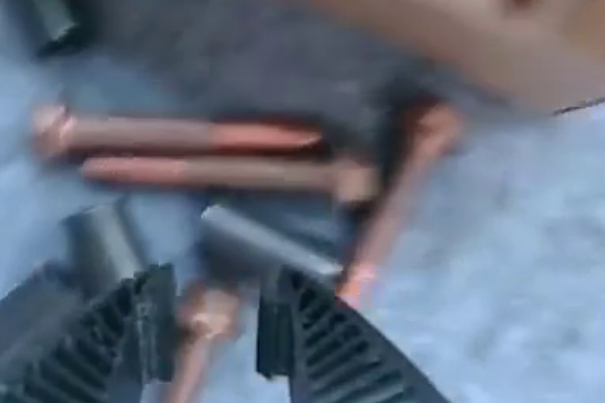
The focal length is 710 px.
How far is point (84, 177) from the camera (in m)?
0.20
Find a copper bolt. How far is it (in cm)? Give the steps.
Pixel: (436, 126)
Edges: (339, 283), (446, 106)
Apparent span = √((446 − 339)² + (283 − 106)²) = 207 px
Real span ≈ 5.3 cm
Depth = focal length × real span / apparent span = 710 × 5.3 / 207 = 18.2 cm
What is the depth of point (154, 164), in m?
0.19
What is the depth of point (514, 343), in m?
0.19
